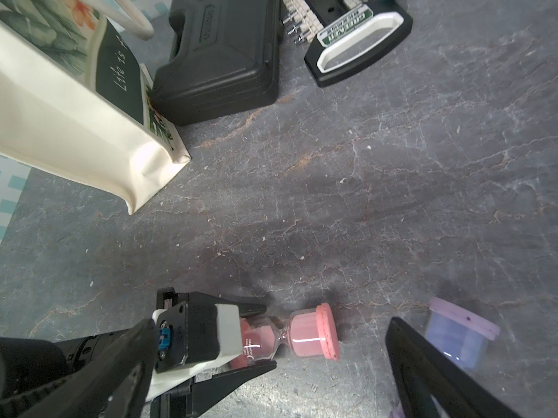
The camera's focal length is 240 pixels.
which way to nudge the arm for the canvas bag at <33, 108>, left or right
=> left
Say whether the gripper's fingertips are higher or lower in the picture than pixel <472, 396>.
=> higher
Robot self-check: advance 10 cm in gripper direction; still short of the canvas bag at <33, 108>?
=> yep
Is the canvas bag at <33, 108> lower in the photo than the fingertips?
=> nope
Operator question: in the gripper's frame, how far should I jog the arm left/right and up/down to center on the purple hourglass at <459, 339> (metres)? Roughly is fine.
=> right: 0.13 m and down: 0.07 m
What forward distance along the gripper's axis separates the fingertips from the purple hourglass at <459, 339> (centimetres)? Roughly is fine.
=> approximately 5 cm
